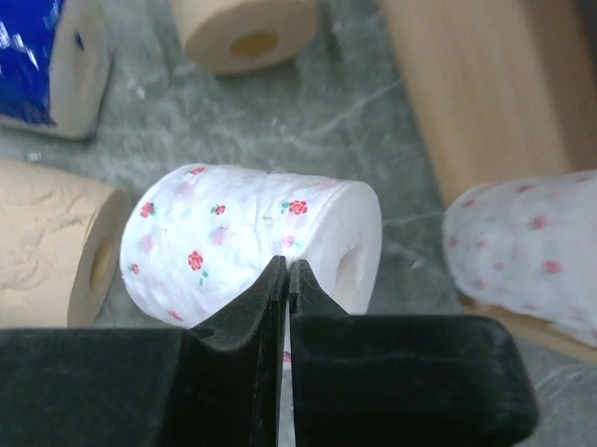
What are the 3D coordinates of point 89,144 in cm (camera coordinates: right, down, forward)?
(-18.7, -6.6, 31.4)

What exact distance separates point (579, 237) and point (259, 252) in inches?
7.76

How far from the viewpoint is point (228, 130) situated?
0.343m

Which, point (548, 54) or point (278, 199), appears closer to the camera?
point (278, 199)

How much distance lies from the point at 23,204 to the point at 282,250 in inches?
6.92

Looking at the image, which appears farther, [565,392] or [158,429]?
[565,392]

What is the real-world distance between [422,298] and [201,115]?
0.289 m

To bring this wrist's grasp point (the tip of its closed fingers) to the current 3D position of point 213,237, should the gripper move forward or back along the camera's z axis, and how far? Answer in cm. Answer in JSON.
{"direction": "forward", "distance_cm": 2.1}

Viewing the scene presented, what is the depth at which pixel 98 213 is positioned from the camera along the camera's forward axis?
23.4cm

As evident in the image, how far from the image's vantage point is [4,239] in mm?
212

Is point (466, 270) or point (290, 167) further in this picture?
point (290, 167)

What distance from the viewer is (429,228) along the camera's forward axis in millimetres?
393

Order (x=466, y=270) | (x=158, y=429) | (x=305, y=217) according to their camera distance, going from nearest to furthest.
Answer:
(x=158, y=429) → (x=305, y=217) → (x=466, y=270)

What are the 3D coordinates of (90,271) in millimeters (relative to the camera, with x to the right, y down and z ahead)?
(-144, 34, 243)

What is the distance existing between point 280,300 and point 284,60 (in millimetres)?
314

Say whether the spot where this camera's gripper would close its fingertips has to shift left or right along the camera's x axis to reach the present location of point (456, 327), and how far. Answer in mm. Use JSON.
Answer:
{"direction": "right", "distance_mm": 18}

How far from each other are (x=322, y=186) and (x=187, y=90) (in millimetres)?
226

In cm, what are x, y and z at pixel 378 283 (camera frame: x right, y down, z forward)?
(7.5, 6.5, 37.9)

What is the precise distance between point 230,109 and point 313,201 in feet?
0.717

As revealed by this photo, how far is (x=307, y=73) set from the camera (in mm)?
361

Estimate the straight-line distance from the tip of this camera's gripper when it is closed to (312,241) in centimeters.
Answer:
1.1

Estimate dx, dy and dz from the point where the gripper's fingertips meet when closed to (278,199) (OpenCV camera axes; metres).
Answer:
(-0.009, -0.026, 0.018)

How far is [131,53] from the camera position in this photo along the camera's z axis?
1.059ft

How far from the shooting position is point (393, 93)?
38.3 centimetres

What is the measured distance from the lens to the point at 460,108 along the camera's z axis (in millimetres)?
325

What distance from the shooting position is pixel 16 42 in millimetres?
214

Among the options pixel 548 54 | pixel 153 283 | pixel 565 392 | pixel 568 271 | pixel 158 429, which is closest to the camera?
pixel 158 429
